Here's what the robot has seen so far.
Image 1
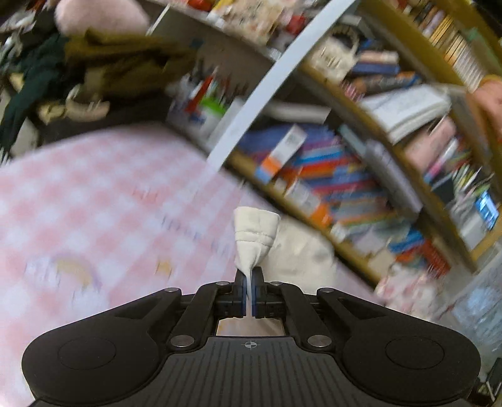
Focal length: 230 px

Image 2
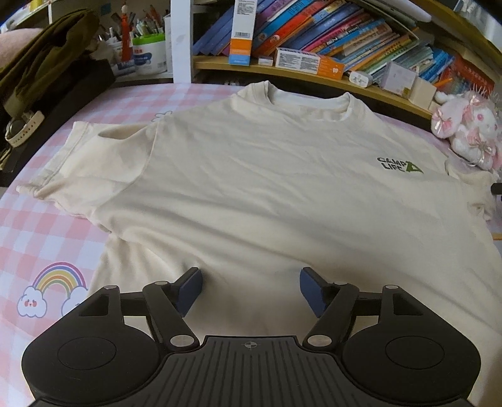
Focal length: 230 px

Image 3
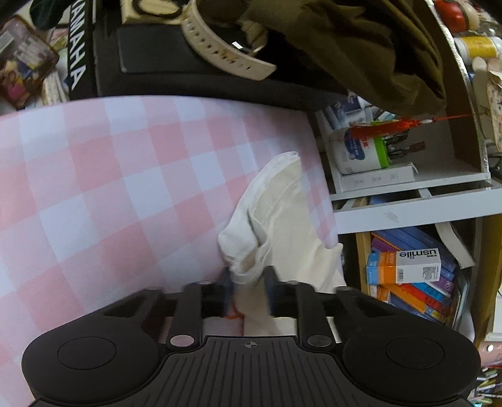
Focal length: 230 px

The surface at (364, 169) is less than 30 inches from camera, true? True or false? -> true
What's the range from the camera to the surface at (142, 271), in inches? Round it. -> The depth is 4 inches.
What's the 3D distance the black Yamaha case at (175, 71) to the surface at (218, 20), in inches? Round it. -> Somewhere around 3 inches.
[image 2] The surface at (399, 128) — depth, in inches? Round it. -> It's 15 inches away.
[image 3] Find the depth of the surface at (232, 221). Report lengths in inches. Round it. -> Depth: 7 inches.
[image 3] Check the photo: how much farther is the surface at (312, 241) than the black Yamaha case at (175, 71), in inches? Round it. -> The surface at (312, 241) sits 6 inches further back.
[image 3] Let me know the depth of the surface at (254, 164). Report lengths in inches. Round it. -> The camera is 8 inches from the surface at (254, 164).
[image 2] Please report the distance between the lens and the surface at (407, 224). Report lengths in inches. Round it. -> Close to 8 inches.
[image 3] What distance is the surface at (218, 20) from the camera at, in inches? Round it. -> 5 inches or so.
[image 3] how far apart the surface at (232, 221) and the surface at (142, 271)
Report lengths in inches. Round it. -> About 3 inches.
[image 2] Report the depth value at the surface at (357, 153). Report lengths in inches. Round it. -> Estimated at 11 inches.
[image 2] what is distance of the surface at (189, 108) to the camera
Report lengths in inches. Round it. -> The surface at (189, 108) sits about 13 inches away.
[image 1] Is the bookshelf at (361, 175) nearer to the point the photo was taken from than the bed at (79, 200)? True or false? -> false
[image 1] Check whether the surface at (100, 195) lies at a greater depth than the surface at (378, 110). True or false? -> false
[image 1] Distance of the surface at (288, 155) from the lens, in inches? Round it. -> Estimated at 20 inches.
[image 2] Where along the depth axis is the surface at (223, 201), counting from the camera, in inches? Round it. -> Around 8 inches.
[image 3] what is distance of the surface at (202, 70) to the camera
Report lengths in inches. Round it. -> Its depth is about 5 inches.
